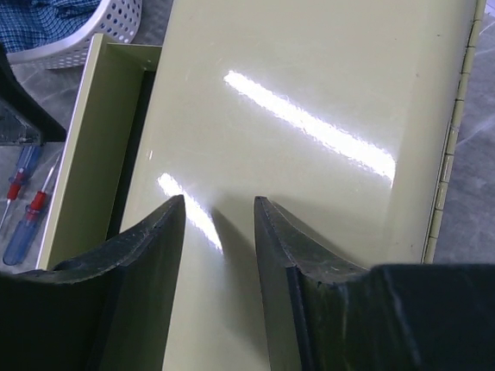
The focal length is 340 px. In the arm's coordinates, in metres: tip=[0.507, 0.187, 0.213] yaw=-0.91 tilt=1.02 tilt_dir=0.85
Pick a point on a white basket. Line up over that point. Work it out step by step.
White basket: pixel (115, 17)
Where the gripper would land: (226, 204)
Offset right in the picture ≈ -0.170 m
Offset up in the picture ≈ 0.198 m
Picture right, in the arm's axes = (cos(yaw), sin(yaw)) = (cos(-0.91), sin(-0.91)) = (0.614, -0.790)
Picture up, in the arm's axes = (-sin(yaw), cos(yaw)) = (0.790, 0.614)
Move = offset right × picture right + offset up × picture up = -0.170 × (0.614, -0.790) + 0.198 × (0.790, 0.614) = (0.052, 0.256) m
Target = tip + move = (0.507, 0.187) + (0.052, 0.256) = (0.559, 0.443) m
Distance to move = √(0.052² + 0.256²) = 0.261 m
Lined up to begin with (within 0.02 m)? 0.261 ≥ 0.02, so no
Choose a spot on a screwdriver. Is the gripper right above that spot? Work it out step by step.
Screwdriver: pixel (29, 155)
Where the gripper would land: (226, 204)
Offset right in the picture ≈ -0.335 m
Offset up in the picture ≈ 0.063 m
Picture right, in the arm's axes = (cos(yaw), sin(yaw)) = (cos(-0.91), sin(-0.91)) = (0.614, -0.790)
Picture up, in the arm's axes = (-sin(yaw), cos(yaw)) = (0.790, 0.614)
Move = offset right × picture right + offset up × picture up = -0.335 × (0.614, -0.790) + 0.063 × (0.790, 0.614) = (-0.156, 0.303) m
Target = tip + move = (0.507, 0.187) + (-0.156, 0.303) = (0.351, 0.490) m
Distance to move = √((-0.156)² + 0.303²) = 0.341 m
Lined up (within 0.02 m)? 0.341 ≥ 0.02, so no
